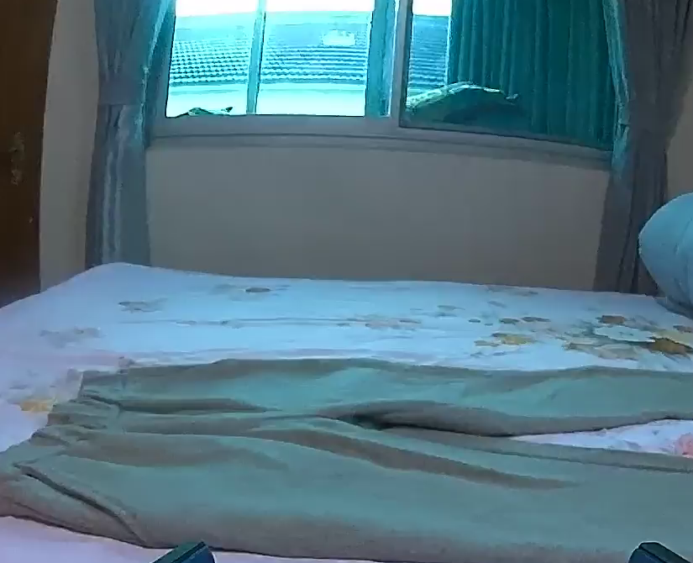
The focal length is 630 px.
(1) i need the depth for the surface at (492,104)
Round it.
Solution: Around 217 cm.
(2) Work out which of the surface at (223,298) and the surface at (65,497) is closer to the camera.
Solution: The surface at (65,497).
(3) how far away is the surface at (173,360) from the camera in this shot
Round it.
Solution: Around 77 cm.
(4) From the camera, how far is the surface at (679,315)? Round it.
Solution: Around 137 cm.
(5) I'd like to know the distance between the surface at (269,187) and the surface at (679,315). Round it.
Solution: Around 130 cm.
(6) How far off is the surface at (269,187) from whoever took this picture? Round it.
Solution: Around 204 cm.
